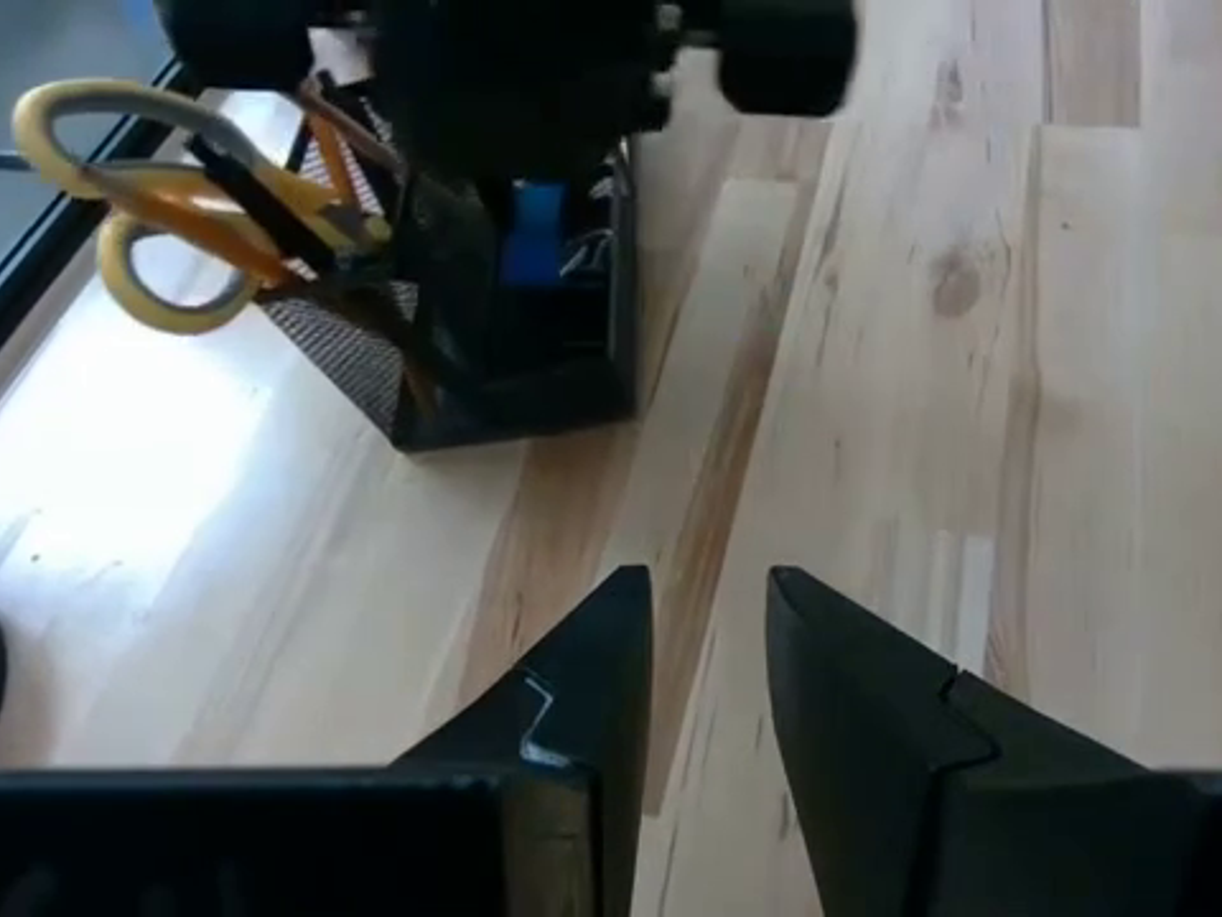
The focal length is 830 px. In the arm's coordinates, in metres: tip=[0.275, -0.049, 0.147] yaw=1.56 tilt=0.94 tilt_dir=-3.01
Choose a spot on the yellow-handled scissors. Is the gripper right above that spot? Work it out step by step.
Yellow-handled scissors: at (164, 194)
Spot straight below the gripper: (793, 826)
Error right in the picture ≈ -0.144 m
Error up in the picture ≈ 0.135 m
Picture right, in the arm's axes = (cos(yaw), sin(yaw)) = (cos(1.56), sin(1.56)) = (0.011, 1.000)
Picture up, in the arm's axes = (-sin(yaw), cos(yaw)) = (-1.000, 0.011)
Move = error right × picture right + error up × picture up = -0.144 × (0.011, 1.000) + 0.135 × (-1.000, 0.011) = (-0.137, -0.143) m
Target = tip + move = (0.275, -0.049) + (-0.137, -0.143) = (0.138, -0.192) m
Length of the move = √((-0.137)² + (-0.143)²) = 0.198 m
Lined up (within 0.02 m)? 0.198 ≥ 0.02, so no
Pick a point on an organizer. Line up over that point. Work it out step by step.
Organizer: at (502, 365)
Spot straight below the gripper: (793, 826)
Error right in the picture ≈ -0.095 m
Error up in the picture ≈ 0.165 m
Picture right, in the arm's axes = (cos(yaw), sin(yaw)) = (cos(1.56), sin(1.56)) = (0.011, 1.000)
Picture up, in the arm's axes = (-sin(yaw), cos(yaw)) = (-1.000, 0.011)
Move = error right × picture right + error up × picture up = -0.095 × (0.011, 1.000) + 0.165 × (-1.000, 0.011) = (-0.166, -0.093) m
Target = tip + move = (0.275, -0.049) + (-0.166, -0.093) = (0.109, -0.142) m
Length of the move = √((-0.166)² + (-0.093)²) = 0.190 m
Lined up already (within 0.02 m)? 0.190 ≥ 0.02, so no
